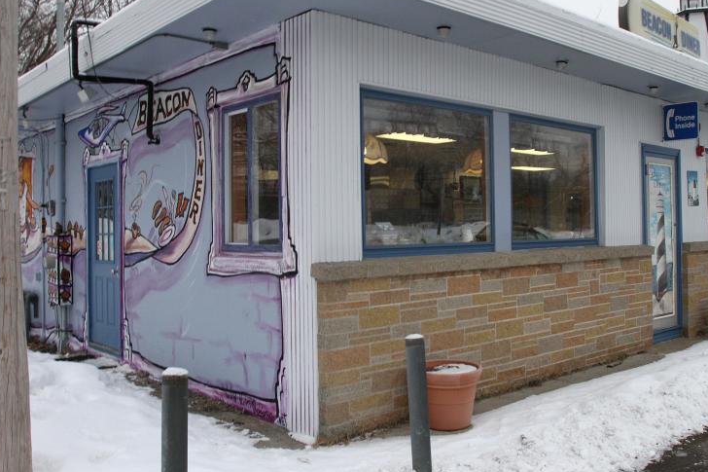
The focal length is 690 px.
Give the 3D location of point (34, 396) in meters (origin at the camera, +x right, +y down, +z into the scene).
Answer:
(-2.72, 1.36, 6.11)

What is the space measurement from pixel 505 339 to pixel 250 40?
3.73m

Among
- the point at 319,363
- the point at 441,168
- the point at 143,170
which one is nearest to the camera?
the point at 319,363

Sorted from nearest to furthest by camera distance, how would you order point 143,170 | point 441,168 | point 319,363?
point 319,363 → point 441,168 → point 143,170

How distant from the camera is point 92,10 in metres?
24.0

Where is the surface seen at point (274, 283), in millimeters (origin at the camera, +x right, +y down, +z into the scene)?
(-656, 394, 5828)

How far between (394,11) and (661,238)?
5901mm

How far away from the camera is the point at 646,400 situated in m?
6.00

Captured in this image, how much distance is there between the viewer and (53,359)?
28.7ft

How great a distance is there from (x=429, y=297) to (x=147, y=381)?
3.36 metres

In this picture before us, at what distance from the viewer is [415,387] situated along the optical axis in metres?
4.13

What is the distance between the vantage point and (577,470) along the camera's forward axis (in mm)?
4723

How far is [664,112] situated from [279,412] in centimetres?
672

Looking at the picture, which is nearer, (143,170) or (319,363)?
(319,363)

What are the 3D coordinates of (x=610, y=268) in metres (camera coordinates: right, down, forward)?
(3.06, 0.38, 8.14)

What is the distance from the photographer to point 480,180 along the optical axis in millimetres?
6910

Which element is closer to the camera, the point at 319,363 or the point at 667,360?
the point at 319,363

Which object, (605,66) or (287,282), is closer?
(287,282)

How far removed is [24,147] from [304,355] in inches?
306

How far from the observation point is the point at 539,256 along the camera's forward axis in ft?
23.4

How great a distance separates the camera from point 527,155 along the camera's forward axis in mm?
7414

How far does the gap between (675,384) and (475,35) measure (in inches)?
148

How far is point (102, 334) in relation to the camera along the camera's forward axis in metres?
8.97
